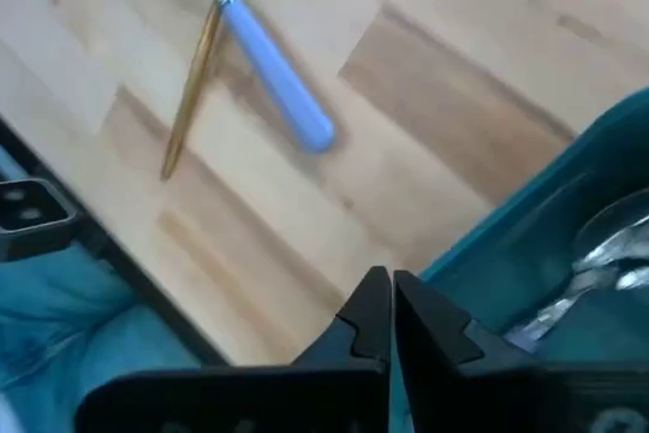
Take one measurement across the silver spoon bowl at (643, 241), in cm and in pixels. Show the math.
True size ≈ 3.1 cm
Opposite edges: (588, 220), (626, 288)
Size in the image = √((626 − 588)² + (288 − 220)²) = 78 px
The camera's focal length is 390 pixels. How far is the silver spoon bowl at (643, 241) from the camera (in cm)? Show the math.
Depth = focal length × true size ÷ size in the image = 390 × 3.1 ÷ 78 = 15.5 cm
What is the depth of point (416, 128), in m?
0.178
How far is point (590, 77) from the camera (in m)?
0.150
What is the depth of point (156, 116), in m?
0.234
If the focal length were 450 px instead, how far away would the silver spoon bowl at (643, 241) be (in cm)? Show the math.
Depth = focal length × true size ÷ size in the image = 450 × 3.1 ÷ 78 = 17.9 cm
